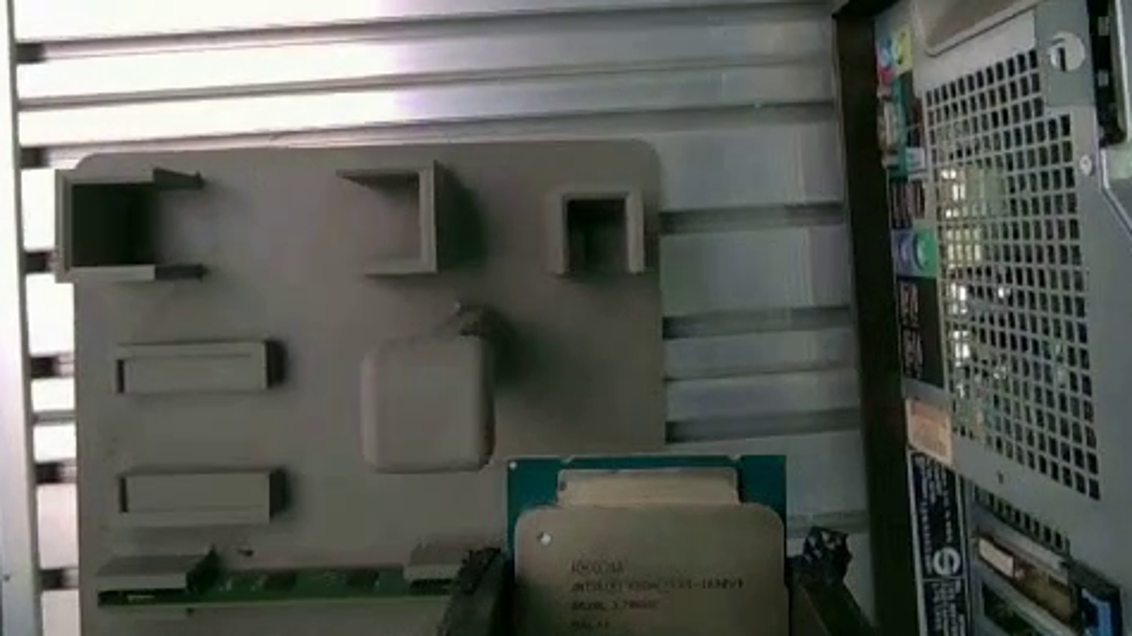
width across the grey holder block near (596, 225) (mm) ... 32
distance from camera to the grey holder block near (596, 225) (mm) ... 345
